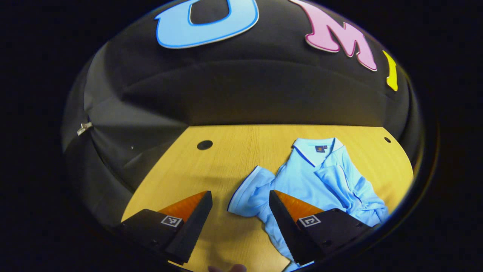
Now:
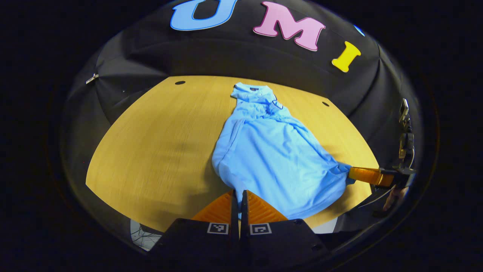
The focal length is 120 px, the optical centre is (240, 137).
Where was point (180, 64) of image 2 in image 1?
[200, 107]
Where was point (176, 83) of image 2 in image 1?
[198, 142]
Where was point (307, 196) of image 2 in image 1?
out of view
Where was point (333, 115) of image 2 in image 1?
[396, 157]
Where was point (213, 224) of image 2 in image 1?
on the gripper
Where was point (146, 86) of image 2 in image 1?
[158, 141]
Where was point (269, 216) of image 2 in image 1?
on the gripper
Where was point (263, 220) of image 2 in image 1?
on the gripper
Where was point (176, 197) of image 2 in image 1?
out of view
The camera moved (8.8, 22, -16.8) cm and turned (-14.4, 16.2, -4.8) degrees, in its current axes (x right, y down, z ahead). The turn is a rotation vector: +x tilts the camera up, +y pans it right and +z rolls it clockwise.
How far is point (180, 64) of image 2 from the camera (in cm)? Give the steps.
Same point in image 1: (200, 107)
Lens distortion: too large to triangulate
Estimated depth ≈ 46.7 cm
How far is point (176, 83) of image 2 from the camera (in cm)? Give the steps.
Same point in image 1: (198, 142)
Lens distortion: too large to triangulate
Estimated depth ≈ 47.6 cm
